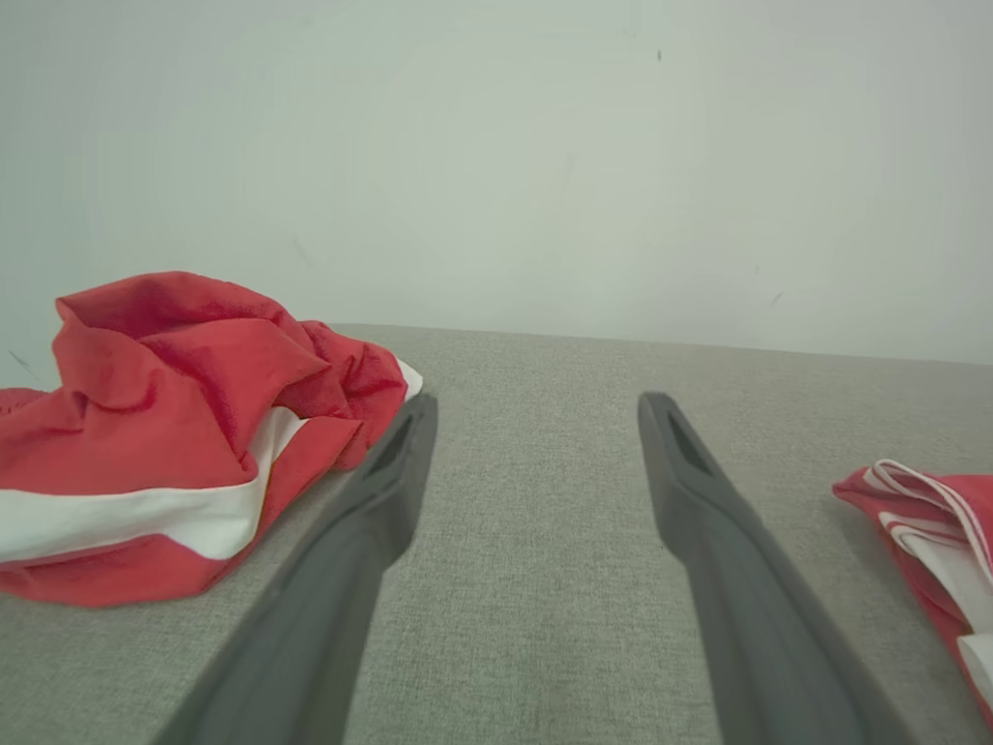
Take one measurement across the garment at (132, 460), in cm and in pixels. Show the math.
Physical size ≈ 17.5 cm
Endpoints: (9, 592), (279, 306)
Size in pixels = √((279 - 9)² + (592 - 306)²) = 393 px
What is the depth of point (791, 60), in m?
0.489
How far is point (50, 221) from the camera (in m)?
0.595
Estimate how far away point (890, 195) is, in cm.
54.1
